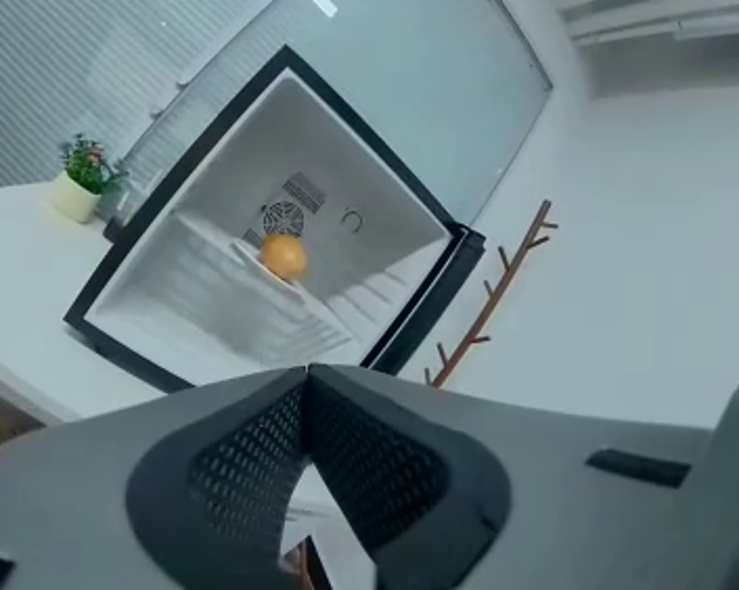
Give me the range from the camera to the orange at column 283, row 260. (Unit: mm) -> About 442 mm
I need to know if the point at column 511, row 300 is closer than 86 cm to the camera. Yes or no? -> No
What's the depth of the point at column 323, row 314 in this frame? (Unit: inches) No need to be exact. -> About 21 in
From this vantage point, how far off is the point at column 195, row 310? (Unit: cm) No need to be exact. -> About 55 cm
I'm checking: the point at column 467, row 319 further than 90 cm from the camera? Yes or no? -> Yes
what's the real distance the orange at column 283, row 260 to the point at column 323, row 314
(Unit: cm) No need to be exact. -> About 14 cm
